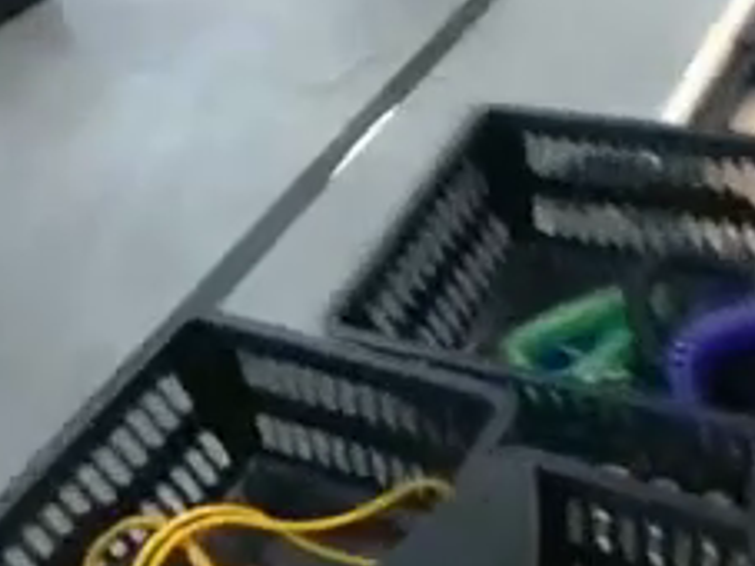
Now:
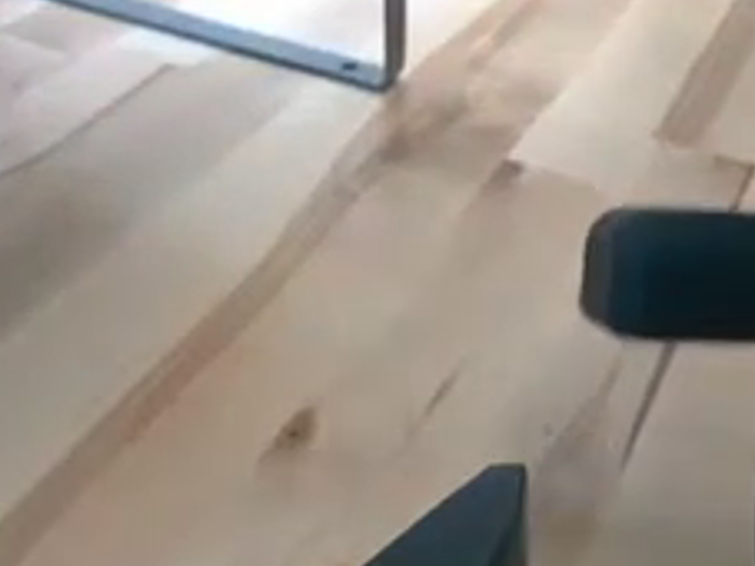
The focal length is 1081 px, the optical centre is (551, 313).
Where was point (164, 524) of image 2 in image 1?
out of view
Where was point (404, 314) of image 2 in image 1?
out of view
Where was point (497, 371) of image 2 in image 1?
out of view
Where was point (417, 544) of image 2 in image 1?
on the gripper
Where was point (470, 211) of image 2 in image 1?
out of view
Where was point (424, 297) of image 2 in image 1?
out of view
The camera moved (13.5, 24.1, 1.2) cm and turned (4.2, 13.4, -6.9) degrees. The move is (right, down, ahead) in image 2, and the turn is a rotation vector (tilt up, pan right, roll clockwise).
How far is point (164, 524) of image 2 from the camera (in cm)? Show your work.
Same point in image 1: out of view, so can't triangulate
Estimated depth ~ 26.0 cm
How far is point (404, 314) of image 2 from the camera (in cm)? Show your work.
Same point in image 1: out of view, so can't triangulate
Estimated depth ~ 32.8 cm
